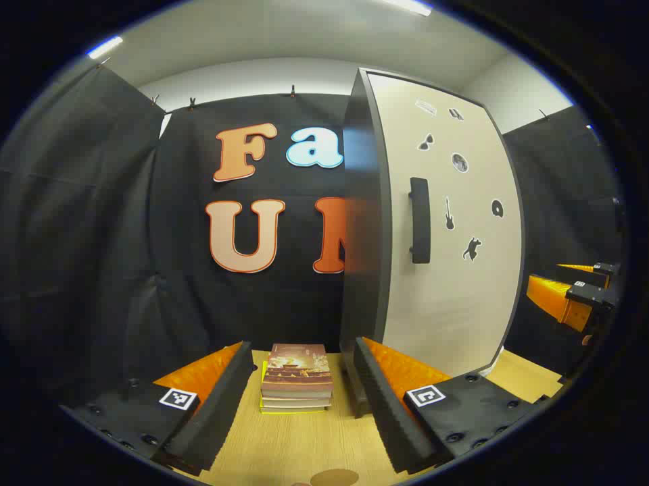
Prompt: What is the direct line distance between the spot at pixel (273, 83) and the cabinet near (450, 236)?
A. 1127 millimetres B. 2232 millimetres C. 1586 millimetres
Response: A

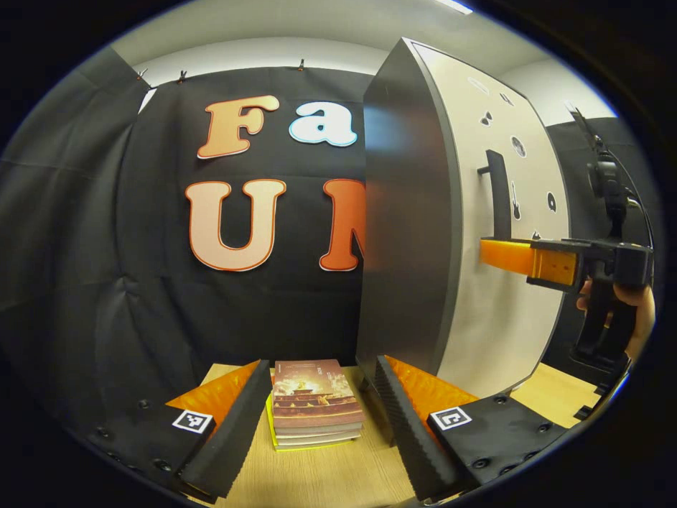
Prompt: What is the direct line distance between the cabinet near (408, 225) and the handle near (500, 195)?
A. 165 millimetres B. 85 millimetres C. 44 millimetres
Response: A

